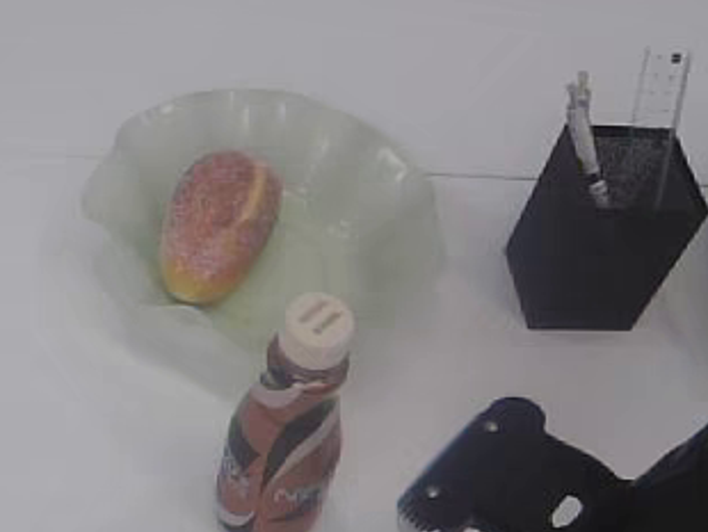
Prompt: If this photo were printed on thin paper and viewed from the front, which side would the black pen holder at (592, 266) be on, right or left?
1. right 2. left
Response: 1.

Prompt: Would turning the camera left reduce the error in centring the black pen holder at (592, 266)?
1. no 2. yes
Response: 1.

